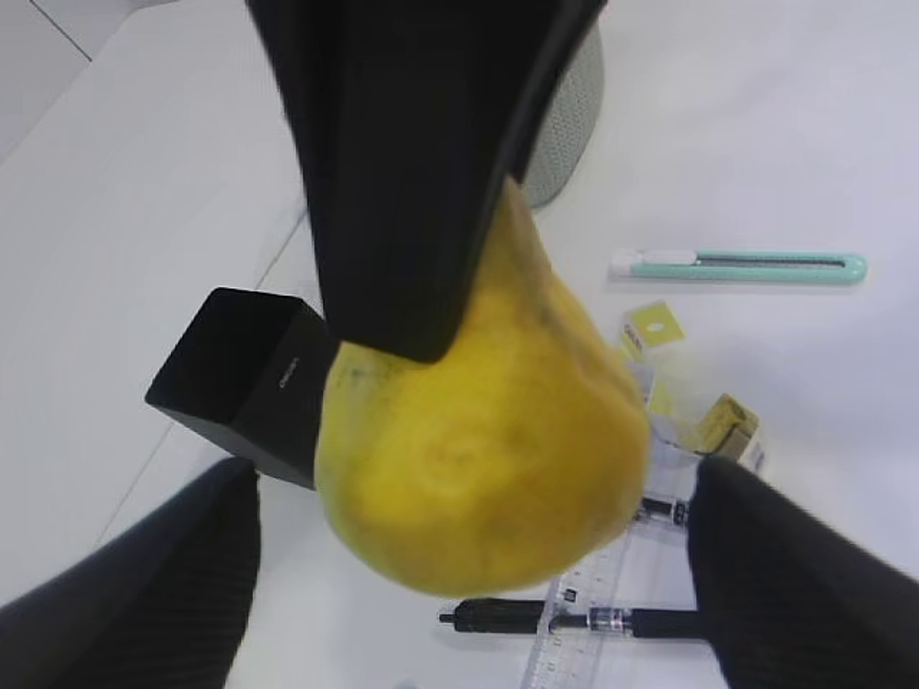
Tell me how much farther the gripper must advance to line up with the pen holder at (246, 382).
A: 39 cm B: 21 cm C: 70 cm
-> B
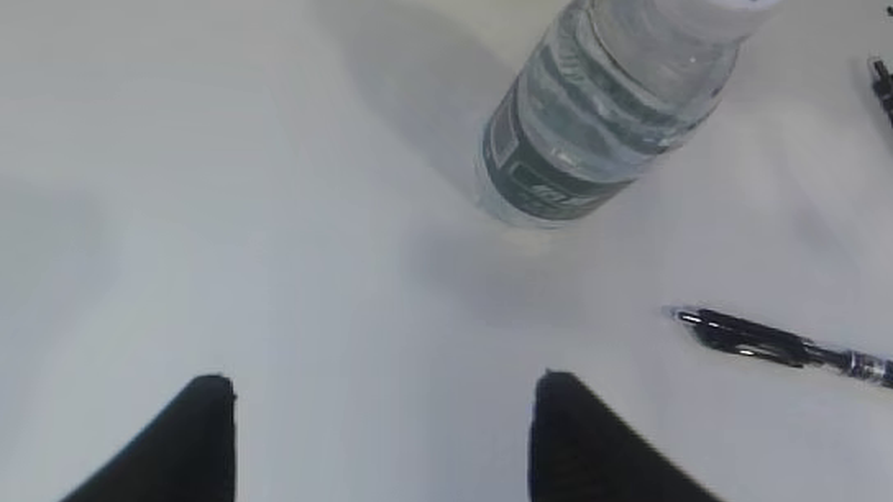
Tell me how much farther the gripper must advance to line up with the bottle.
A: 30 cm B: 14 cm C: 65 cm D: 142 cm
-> B
